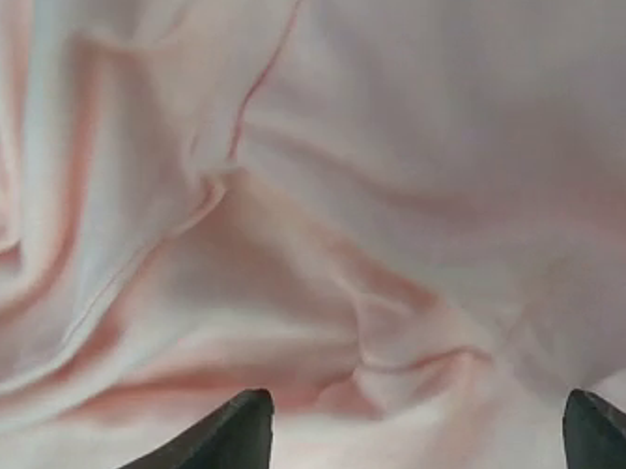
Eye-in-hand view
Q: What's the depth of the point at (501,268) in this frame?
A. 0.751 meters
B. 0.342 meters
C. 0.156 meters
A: C.
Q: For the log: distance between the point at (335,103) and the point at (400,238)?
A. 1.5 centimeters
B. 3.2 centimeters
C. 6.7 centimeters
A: B.
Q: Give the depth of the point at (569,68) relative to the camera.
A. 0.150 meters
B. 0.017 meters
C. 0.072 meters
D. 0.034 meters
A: A.
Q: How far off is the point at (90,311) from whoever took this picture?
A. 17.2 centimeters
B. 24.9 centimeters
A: A.
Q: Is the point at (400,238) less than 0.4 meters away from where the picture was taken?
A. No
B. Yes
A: B.
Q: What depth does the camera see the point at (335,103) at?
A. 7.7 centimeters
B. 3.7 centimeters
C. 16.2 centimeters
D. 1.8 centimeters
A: C.
